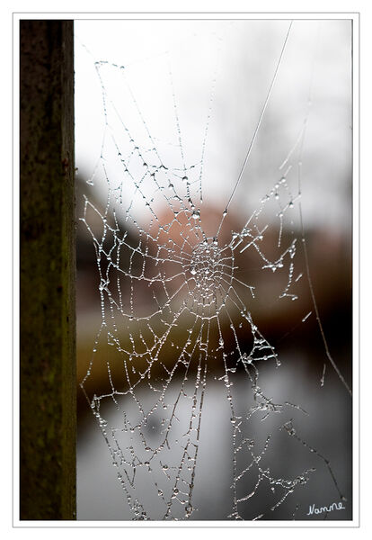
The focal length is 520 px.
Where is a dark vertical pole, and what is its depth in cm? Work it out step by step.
Location: (48, 273)
Edge pixels: (45, 21), (48, 517)
Span in the image = √((48 - 45)² + (517 - 21)²) = 496 px
Physical span ≈ 26.0 cm
Depth = focal length × physical span / span in the image = 520 × 26.0 / 496 = 27.3 cm
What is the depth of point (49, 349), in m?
0.27
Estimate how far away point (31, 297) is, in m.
0.27
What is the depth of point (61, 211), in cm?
27.3
